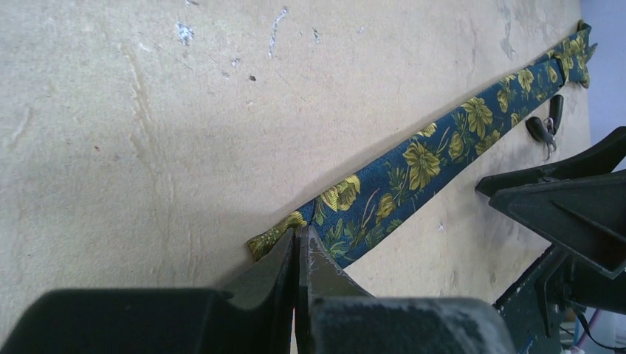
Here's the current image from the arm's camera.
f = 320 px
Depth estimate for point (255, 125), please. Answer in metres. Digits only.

0.145

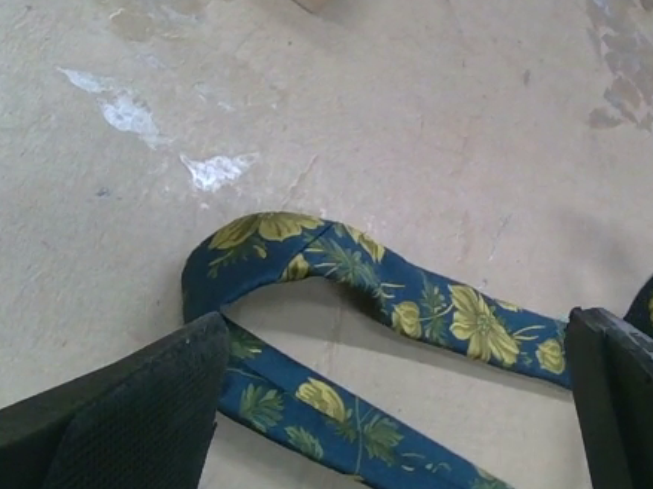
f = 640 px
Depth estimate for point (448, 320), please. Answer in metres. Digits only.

0.277

